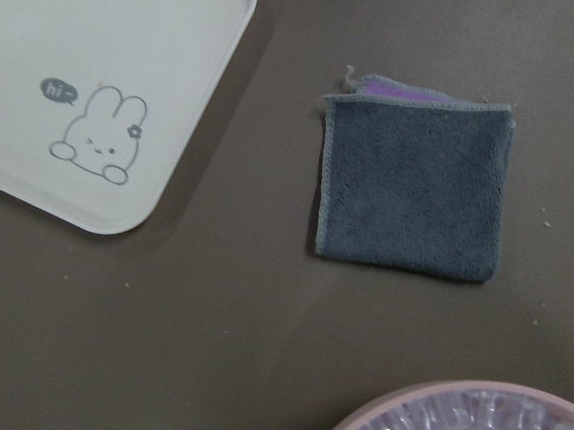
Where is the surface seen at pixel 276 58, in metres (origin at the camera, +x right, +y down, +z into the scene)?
(-0.007, -0.113, 0.340)

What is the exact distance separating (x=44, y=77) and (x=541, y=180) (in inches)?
14.19

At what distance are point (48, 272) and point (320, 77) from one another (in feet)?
0.765

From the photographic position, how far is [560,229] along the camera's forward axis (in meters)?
0.326

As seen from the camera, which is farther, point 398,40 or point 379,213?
point 398,40

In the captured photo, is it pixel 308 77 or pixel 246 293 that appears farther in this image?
pixel 308 77

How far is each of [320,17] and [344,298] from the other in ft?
0.669

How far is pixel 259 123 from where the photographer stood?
33.3 centimetres

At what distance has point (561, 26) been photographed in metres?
0.345

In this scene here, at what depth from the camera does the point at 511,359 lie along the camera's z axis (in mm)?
313

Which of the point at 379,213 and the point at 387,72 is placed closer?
the point at 379,213

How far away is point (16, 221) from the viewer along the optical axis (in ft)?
1.056

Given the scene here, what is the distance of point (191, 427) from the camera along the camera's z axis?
12.01 inches

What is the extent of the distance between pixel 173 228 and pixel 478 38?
259 millimetres

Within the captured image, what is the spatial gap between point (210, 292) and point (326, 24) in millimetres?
210

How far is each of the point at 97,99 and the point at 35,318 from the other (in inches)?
6.16

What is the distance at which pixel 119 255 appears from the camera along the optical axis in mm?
320

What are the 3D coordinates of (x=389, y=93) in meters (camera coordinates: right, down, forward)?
(0.071, -0.085, 0.328)

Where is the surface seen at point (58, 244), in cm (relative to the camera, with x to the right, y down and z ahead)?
(-15.7, 2.0, 32.0)

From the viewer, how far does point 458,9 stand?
347 mm

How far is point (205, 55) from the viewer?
0.338 metres
